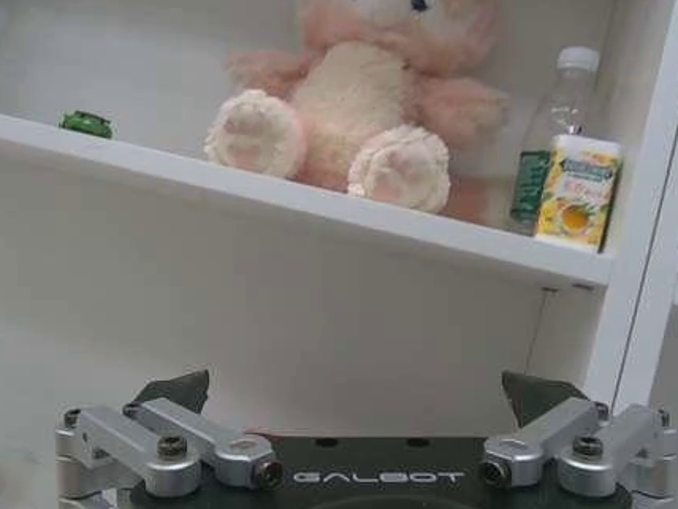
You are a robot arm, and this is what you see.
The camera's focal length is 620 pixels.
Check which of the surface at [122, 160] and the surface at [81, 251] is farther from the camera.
surface at [81, 251]
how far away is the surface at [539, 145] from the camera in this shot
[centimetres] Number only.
50.8
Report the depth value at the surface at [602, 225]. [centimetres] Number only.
41.3
